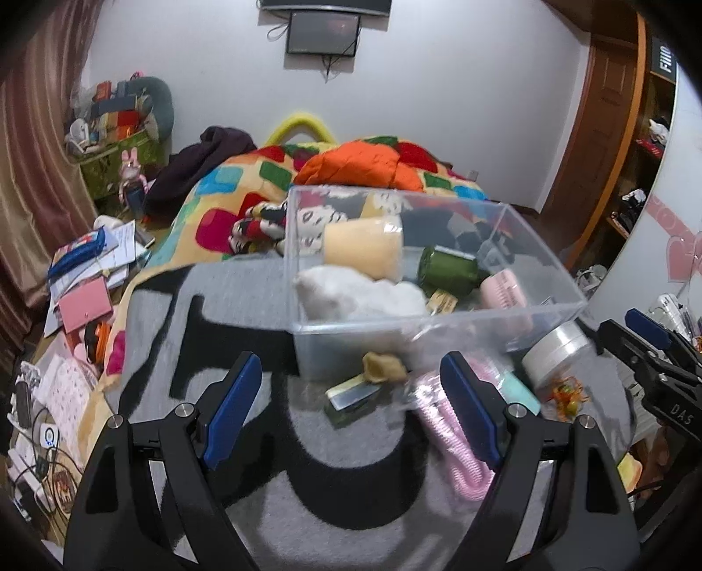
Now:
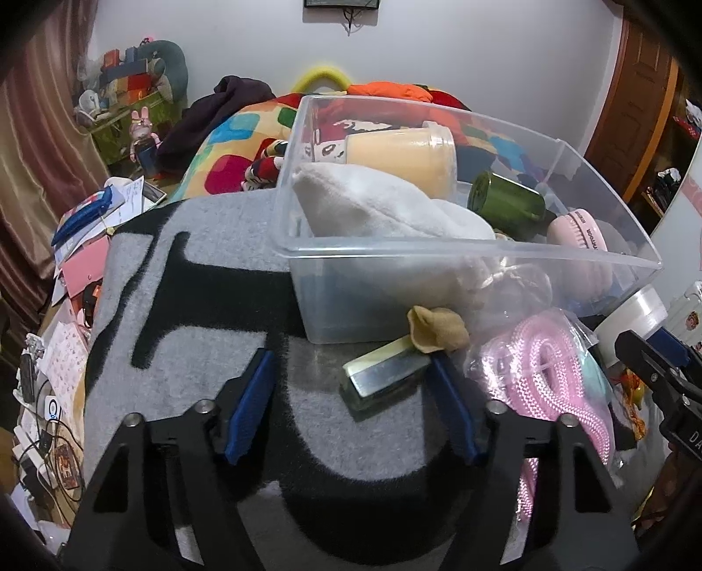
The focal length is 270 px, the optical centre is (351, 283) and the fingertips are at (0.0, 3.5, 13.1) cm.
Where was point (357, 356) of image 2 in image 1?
[333, 386]
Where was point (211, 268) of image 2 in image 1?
[225, 326]
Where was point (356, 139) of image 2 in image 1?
[329, 230]
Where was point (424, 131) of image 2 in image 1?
[380, 220]
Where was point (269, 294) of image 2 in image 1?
[271, 346]
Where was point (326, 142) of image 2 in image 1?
[306, 209]
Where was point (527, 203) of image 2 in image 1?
[463, 268]
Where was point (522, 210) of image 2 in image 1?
[460, 273]
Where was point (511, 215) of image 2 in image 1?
[450, 277]
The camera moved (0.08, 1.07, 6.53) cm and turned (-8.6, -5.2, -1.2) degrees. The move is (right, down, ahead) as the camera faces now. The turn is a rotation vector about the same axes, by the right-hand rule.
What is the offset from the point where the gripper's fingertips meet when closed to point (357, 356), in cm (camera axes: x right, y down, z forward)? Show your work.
Match in image 1: (333, 386)
Lens distortion: too large to triangulate
Estimated depth ~ 12.6 cm
Right of the camera = (x - centre x) * depth / focal length = (357 - 351) * 12.6 / 270 = 0.3 cm
Down from the camera = (y - centre y) * depth / focal length = (356 - 283) * 12.6 / 270 = 3.4 cm
From the fingertips = (right, down, depth) - fingertips = (0.3, 3.4, 12.6) - (0.0, 3.5, 13.1) = (0.3, -0.1, -0.5) cm
Between the fingers? yes
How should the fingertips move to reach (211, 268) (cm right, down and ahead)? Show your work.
Match in image 1: (225, 326)
Lens distortion: large, but it has little effect on this depth
Corrected for the turn = (225, 326) rotated by (8.6, 5.2, 1.2) degrees = (255, 282)
Disparity in x = 255 - 211 = 44 px
Pixels from centre = 255 - 351 = -96 px
Depth = (focal length * move right - pixels from centre * move ahead) / disparity = (270 * 0.08 - (-96) * 6.53) / 44 = (21.6 - (-626.88)) / 44 = 648.48 / 44 = 14.7 cm
Right of the camera ~ -8.4 cm
Down from the camera ~ -0.9 cm
From the fingertips = (right, down, depth) - fingertips = (-8.4, -0.9, 14.7) - (0.0, 3.5, 13.1) = (-8.4, -4.4, 1.6) cm
Between the fingers? no
